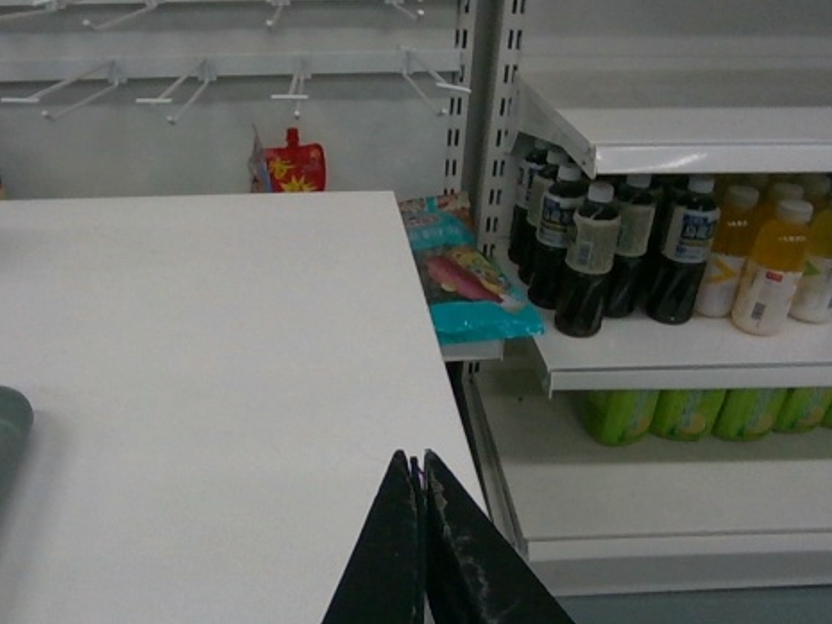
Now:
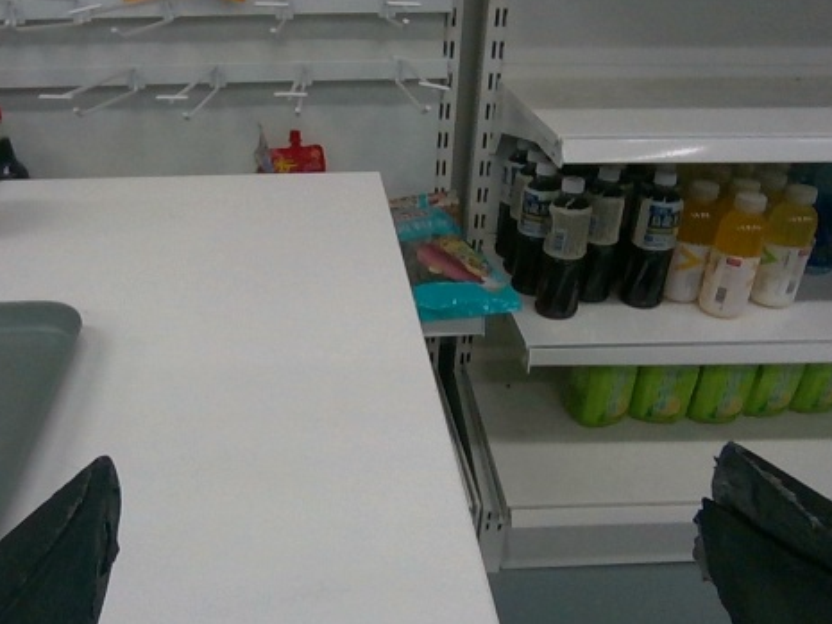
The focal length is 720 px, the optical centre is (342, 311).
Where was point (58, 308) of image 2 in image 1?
[2, 394]
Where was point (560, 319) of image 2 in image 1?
[583, 337]
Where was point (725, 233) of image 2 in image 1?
[765, 244]
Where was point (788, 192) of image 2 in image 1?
out of view
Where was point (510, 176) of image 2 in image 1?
[527, 177]
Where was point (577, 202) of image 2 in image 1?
[604, 212]
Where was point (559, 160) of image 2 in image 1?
[591, 169]
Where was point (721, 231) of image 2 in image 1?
[760, 241]
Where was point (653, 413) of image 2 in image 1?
[677, 431]
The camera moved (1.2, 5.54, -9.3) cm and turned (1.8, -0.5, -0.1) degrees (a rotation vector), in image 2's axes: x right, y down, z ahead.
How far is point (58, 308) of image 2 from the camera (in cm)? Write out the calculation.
In image 1: (2, 394)
Lens distortion: small
Without the rotation = (2, 394) rotated by (-1.8, 0.5, 0.1) degrees = (8, 416)
Parallax in y = 416 − 308 = 108 px
Pixels from centre = 416 − 311 = 105 px
Depth = (focal length × move down − pixels from centre × move ahead) ÷ parallax = (720 × 5.54 − 105 × (-9.3)) ÷ 108 = (3988.8 − (-976.5)) ÷ 108 = 4965.3 ÷ 108 = 46.0 cm
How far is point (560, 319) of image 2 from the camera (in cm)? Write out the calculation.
In image 1: (583, 337)
Lens distortion: small
Without the rotation = (583, 337) rotated by (-1.8, 0.5, 0.1) degrees = (590, 360)
Parallax in y = 360 − 319 = 41 px
Pixels from centre = 360 − 311 = 49 px
Depth = (focal length × move down − pixels from centre × move ahead) ÷ parallax = (720 × 5.54 − 49 × (-9.3)) ÷ 41 = (3988.8 − (-455.7)) ÷ 41 = 4444.5 ÷ 41 = 108.4 cm
